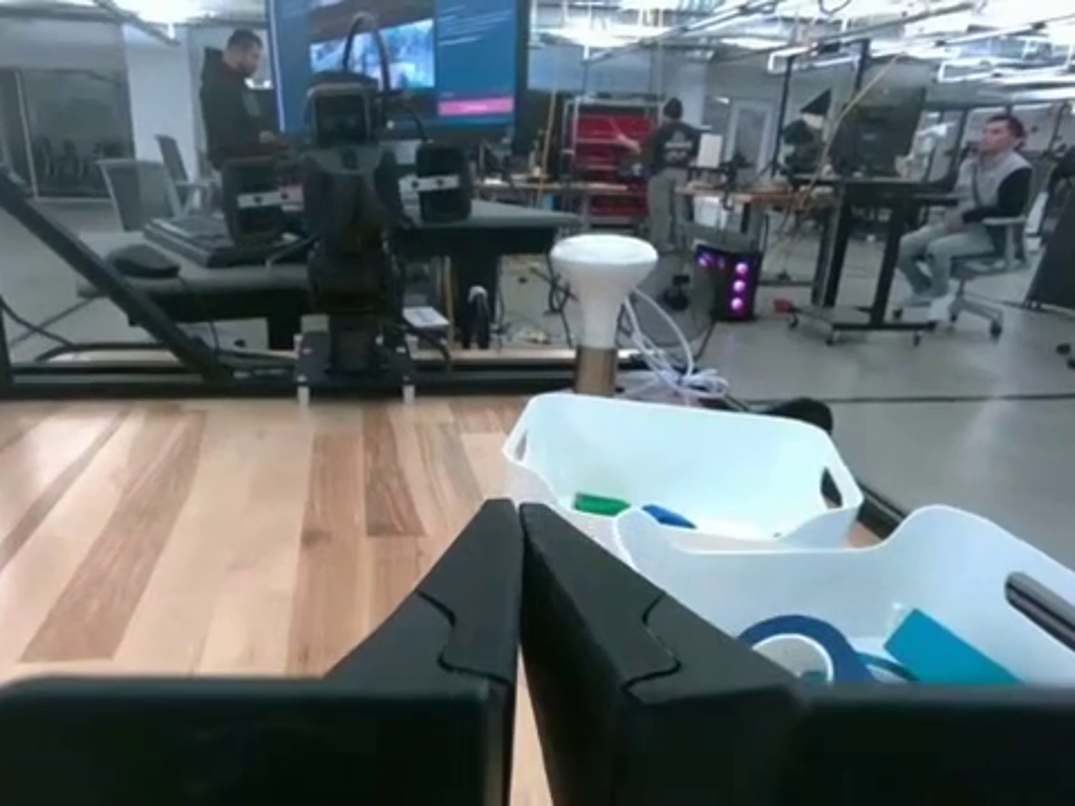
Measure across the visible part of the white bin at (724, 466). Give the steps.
True size ≈ 19.4 cm
Edges: (507, 465), (858, 504)
Apparent size = √((858 − 507)² + (504 − 465)²) = 353 px
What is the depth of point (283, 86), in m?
1.354
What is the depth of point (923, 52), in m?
4.942
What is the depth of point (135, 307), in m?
0.717
